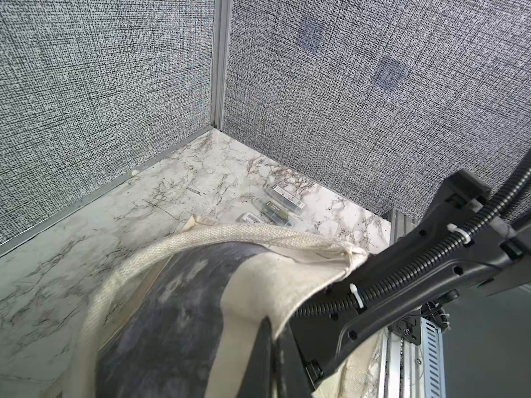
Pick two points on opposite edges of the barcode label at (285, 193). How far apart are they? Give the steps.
Real span: about 10.6 cm
Opposite edges: (274, 186), (303, 207)
Span in pixels = sqrt((303 - 274)^2 + (207 - 186)^2) = 36 px
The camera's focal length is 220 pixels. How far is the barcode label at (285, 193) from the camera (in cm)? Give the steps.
Distance from the camera = focal length * real span / span in pixels = 220 * 10.6 / 36 = 64.8 cm
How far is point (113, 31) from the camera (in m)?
0.42
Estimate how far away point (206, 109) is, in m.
0.77
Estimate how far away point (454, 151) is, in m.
0.57
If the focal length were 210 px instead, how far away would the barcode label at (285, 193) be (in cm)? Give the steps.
Distance from the camera = focal length * real span / span in pixels = 210 * 10.6 / 36 = 61.8 cm
